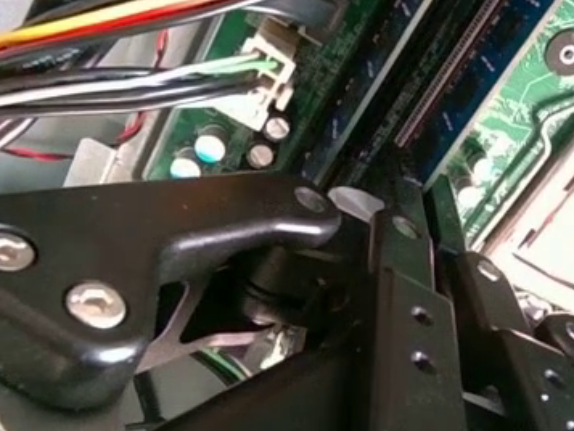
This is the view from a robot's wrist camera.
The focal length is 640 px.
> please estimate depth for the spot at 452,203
14.7 cm.
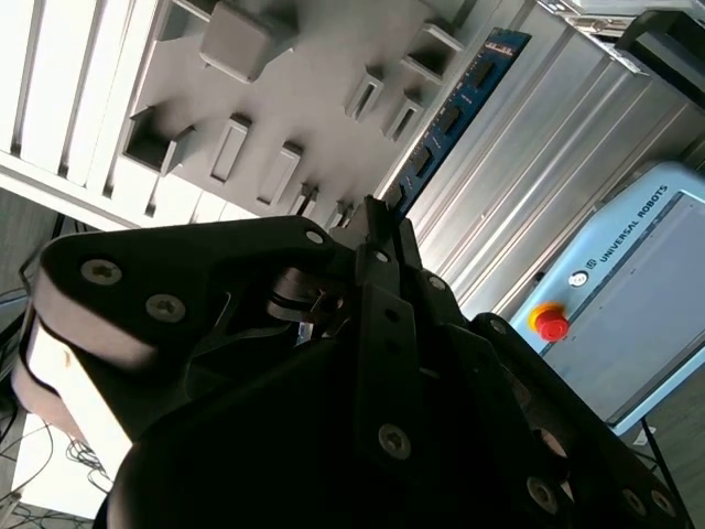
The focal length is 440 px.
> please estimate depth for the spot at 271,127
35.9 cm.
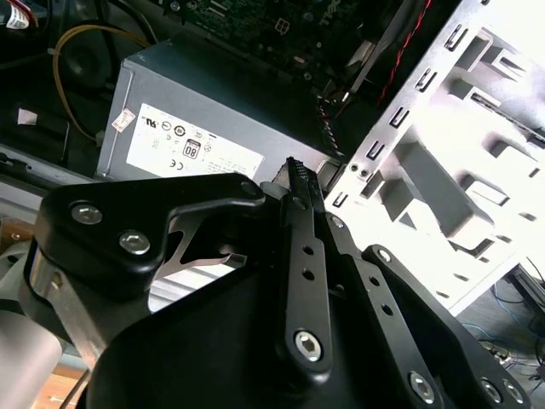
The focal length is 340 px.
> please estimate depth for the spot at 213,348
6.4 cm.
